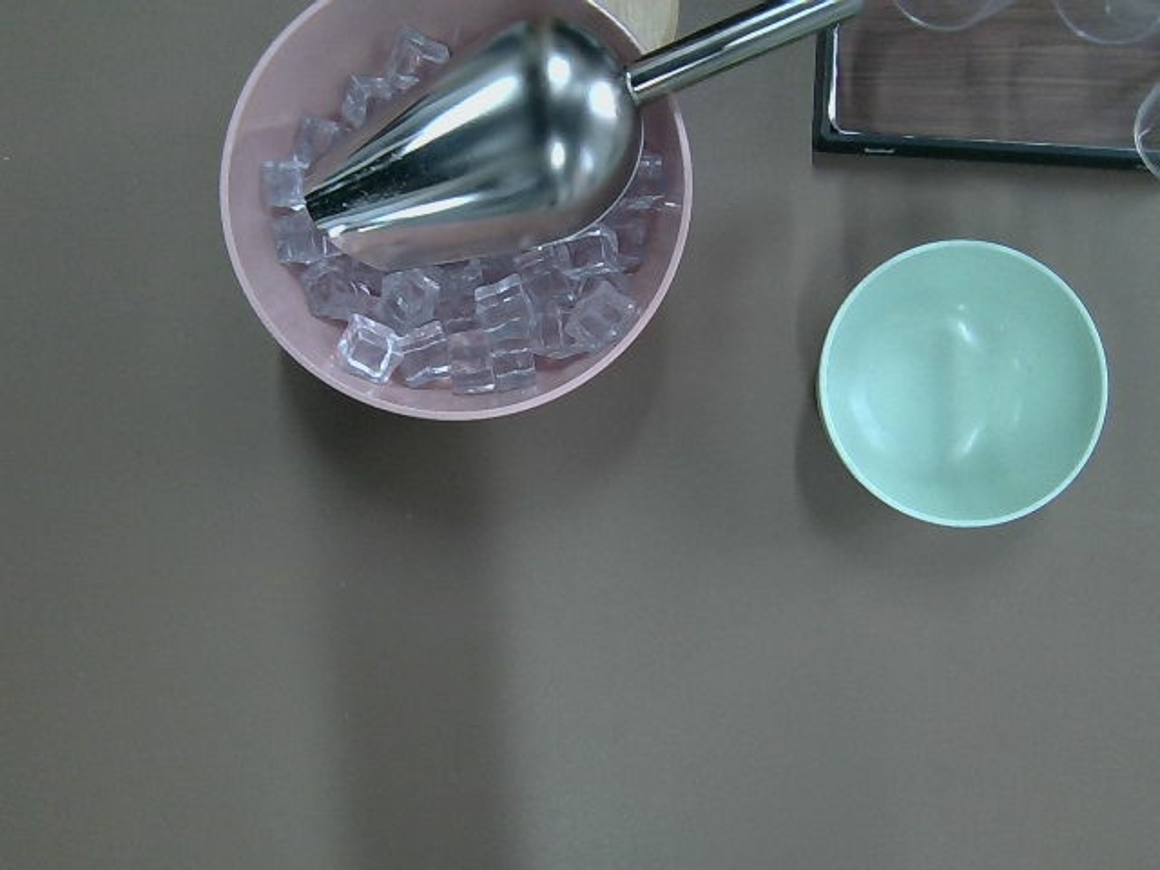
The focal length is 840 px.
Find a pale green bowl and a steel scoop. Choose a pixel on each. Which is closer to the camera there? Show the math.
Pale green bowl: at (965, 370), depth: about 43.9 cm
Steel scoop: at (513, 149), depth: about 33.9 cm
Depths: 33.9 < 43.9
Closer to the camera: steel scoop
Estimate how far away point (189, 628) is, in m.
0.439
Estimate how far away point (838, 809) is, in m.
0.435
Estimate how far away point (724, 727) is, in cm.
43.7
